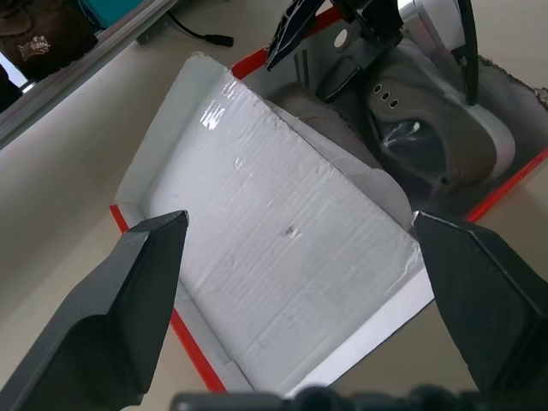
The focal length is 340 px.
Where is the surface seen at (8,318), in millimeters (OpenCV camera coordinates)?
(-221, 93, 276)

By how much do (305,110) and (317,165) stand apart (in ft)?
0.244

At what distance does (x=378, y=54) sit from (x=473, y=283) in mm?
230

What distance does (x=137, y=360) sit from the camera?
68 millimetres

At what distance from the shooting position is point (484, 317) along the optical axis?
0.071 metres

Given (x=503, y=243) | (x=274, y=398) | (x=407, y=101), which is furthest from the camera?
(x=407, y=101)

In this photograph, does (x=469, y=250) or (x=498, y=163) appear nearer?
(x=469, y=250)

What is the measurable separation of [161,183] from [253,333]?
0.140 metres

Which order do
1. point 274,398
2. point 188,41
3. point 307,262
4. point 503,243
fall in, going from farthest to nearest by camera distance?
1. point 188,41
2. point 307,262
3. point 503,243
4. point 274,398

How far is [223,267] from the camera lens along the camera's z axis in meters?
0.230

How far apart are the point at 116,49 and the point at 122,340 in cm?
37.2

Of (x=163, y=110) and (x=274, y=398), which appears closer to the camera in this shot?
(x=274, y=398)

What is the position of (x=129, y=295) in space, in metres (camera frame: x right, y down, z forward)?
(-0.028, 0.017, 0.065)

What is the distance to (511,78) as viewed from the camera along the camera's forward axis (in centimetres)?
22.1

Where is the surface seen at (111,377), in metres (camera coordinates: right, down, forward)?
(-0.032, 0.034, 0.066)

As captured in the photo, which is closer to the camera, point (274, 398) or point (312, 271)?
point (274, 398)

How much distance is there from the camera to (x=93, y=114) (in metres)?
0.374

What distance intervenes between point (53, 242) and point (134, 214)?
92 mm

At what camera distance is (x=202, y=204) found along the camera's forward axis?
24.5 cm

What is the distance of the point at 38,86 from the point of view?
308 mm

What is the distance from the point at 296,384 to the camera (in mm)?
191

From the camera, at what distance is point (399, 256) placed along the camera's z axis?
168 millimetres

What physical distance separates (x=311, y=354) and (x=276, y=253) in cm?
6.1
